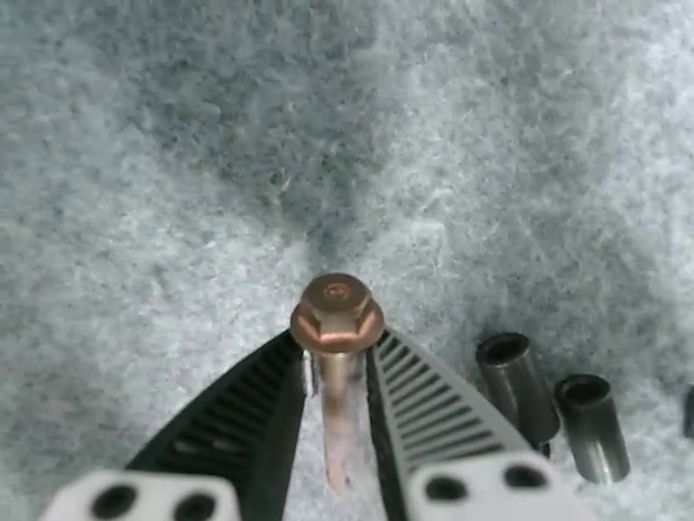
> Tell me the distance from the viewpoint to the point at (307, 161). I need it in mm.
Approx. 144 mm
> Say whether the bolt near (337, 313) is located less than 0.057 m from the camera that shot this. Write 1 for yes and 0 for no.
0
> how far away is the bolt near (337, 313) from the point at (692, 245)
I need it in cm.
Approx. 14 cm
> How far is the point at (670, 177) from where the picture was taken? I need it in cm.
Approx. 16 cm
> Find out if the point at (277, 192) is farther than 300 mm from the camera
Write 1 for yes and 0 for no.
0
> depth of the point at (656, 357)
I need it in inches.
Approx. 7 in
